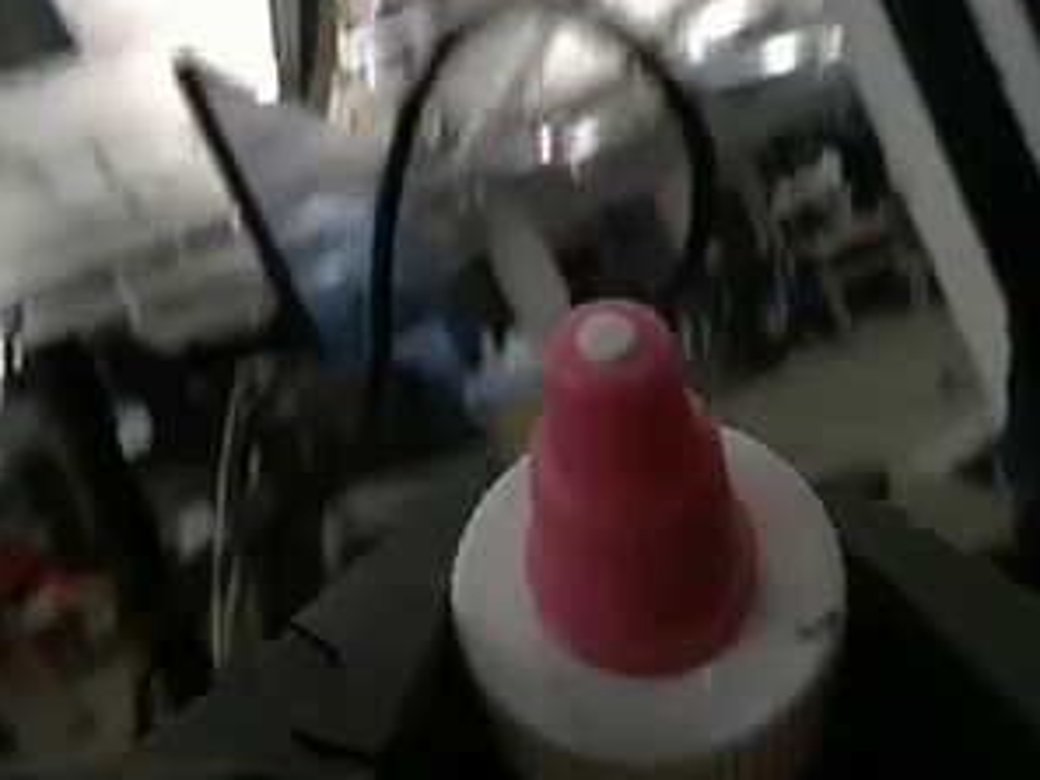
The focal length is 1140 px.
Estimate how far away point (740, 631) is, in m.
0.073
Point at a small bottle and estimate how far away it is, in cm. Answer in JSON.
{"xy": [649, 582], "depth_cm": 6.9}
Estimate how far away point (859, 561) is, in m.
0.088
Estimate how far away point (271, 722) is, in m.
0.063
